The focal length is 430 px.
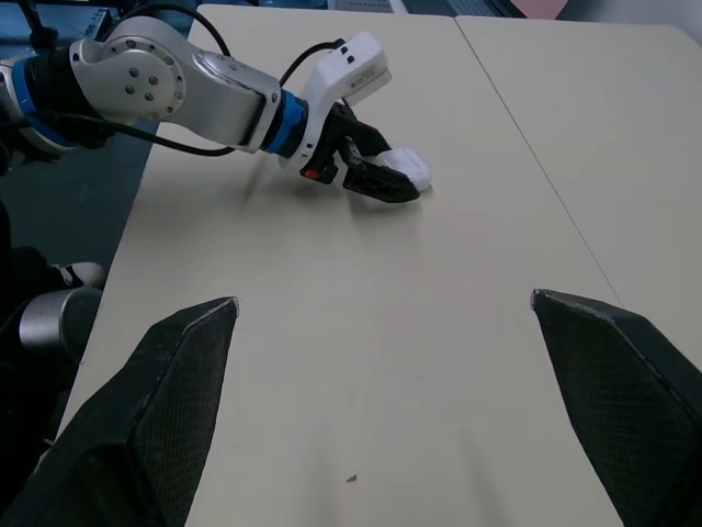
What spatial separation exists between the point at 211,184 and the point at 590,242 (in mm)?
346

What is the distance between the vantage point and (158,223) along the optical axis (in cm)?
34.4

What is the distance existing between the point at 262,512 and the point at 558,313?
0.203 meters

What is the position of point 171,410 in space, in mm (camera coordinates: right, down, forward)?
(-28, 22, 66)

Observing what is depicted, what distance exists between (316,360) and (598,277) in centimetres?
25.1

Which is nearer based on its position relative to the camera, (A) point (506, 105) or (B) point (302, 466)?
(B) point (302, 466)

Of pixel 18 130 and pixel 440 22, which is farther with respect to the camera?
pixel 440 22

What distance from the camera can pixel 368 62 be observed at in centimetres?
30.7

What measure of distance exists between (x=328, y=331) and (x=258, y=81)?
0.184 meters

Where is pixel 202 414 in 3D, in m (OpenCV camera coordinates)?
(-0.029, 0.027, 0.080)

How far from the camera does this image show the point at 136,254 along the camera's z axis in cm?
32.4

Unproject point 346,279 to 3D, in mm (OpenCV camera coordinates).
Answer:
(-6, 8, 329)

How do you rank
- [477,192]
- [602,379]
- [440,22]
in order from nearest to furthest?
1. [602,379]
2. [477,192]
3. [440,22]

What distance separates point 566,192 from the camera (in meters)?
0.426

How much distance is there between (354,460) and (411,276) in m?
0.147

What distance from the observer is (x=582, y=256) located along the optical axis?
37.3 centimetres

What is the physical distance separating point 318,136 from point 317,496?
0.807ft

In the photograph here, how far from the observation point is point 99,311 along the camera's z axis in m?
0.293

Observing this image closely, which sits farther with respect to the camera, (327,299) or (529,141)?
(529,141)

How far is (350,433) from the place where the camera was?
0.839ft

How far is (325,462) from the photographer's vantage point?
24.4 centimetres

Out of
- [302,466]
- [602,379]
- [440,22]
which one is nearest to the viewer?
[602,379]

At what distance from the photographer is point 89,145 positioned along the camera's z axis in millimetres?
306
